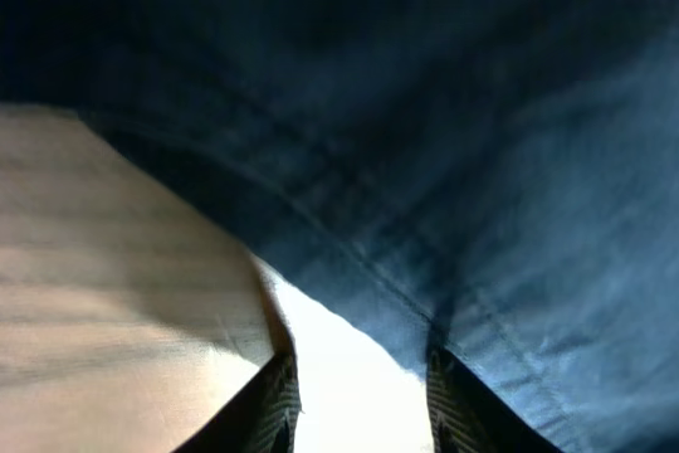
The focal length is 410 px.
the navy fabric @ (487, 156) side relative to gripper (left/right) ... right
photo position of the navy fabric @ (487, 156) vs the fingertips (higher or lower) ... higher
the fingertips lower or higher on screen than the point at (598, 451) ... higher
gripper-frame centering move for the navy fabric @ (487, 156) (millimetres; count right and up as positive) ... [25, 50]
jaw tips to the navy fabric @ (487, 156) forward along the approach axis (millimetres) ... 5
